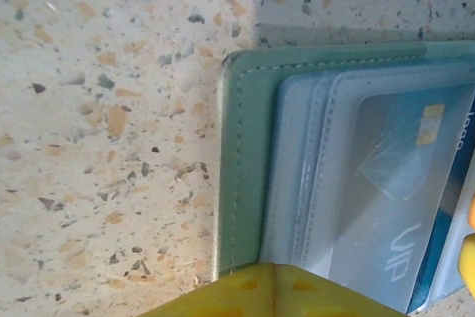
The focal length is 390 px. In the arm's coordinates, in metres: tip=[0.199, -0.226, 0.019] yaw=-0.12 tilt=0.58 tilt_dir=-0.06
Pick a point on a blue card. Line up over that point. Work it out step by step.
Blue card: pixel (404, 174)
Where the gripper would land: (253, 262)
Gap right in the image ~ 0.043 m
Gap up in the image ~ 0.017 m
Image right, in the arm's axes = (cos(yaw), sin(yaw)) = (cos(-0.12), sin(-0.12)) = (0.993, -0.120)
Image up, in the arm's axes = (-sin(yaw), cos(yaw)) = (0.120, 0.993)
Move = gap right * image right + gap up * image up = 0.043 * (0.993, -0.120) + 0.017 * (0.120, 0.993) = (0.045, 0.012) m
Target = tip + move = (0.199, -0.226) + (0.045, 0.012) = (0.244, -0.214) m
Distance to move = sqrt(0.045**2 + 0.012**2) = 0.047 m
Already lined up (within 0.02 m)? 0.047 >= 0.02, so no
